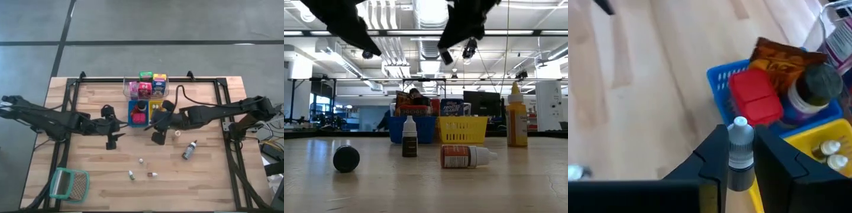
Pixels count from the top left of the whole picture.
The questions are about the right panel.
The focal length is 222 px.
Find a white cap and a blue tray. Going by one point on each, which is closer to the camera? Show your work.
White cap: at (740, 147), depth ≈ 9.8 cm
Blue tray: at (719, 80), depth ≈ 28.8 cm
Depths: 9.8 < 28.8
Closer to the camera: white cap
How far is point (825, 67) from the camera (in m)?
0.238
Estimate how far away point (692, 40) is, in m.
0.372
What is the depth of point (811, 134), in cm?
27.7
